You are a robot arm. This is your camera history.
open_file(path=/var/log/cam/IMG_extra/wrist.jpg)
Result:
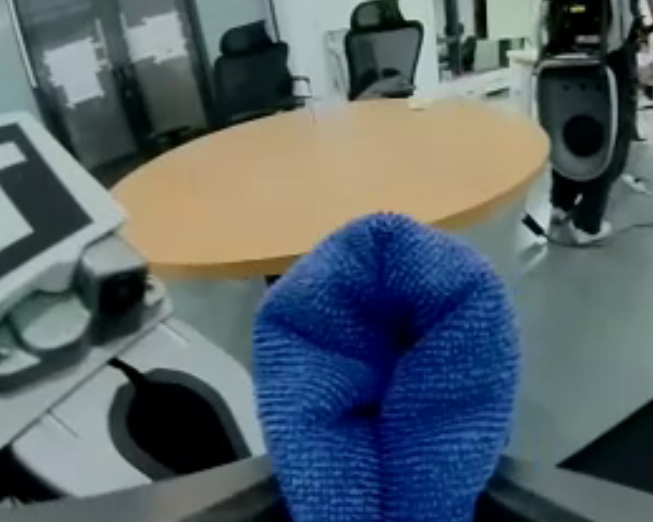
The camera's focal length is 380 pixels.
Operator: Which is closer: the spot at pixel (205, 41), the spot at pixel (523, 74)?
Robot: The spot at pixel (523, 74)
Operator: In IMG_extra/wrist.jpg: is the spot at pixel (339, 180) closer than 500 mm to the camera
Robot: No
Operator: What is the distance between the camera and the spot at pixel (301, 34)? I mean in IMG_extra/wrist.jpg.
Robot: 4184 mm
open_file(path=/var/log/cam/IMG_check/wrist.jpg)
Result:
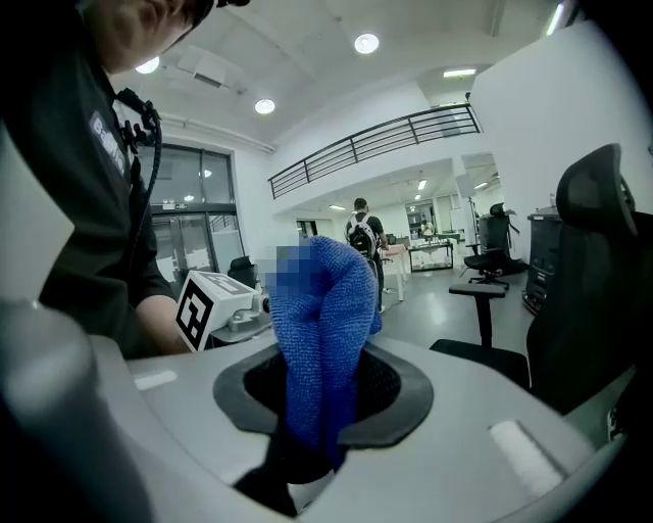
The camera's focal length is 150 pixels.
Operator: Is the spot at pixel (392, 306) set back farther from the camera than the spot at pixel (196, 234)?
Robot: No
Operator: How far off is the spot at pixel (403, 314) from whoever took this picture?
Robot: 1853 mm
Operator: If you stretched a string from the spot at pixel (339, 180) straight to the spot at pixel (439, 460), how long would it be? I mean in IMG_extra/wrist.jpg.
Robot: 598 mm
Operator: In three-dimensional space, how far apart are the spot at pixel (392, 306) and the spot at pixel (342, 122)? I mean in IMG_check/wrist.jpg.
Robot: 4757 mm
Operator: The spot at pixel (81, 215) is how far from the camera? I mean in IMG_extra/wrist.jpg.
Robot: 140 mm
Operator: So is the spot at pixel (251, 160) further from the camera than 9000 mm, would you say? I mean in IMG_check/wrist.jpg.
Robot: No
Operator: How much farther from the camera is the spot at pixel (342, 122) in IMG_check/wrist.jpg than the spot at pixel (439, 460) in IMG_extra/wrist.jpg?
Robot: 3436 mm
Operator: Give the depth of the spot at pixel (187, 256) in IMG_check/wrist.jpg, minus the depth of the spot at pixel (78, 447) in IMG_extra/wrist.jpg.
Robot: 2972 mm
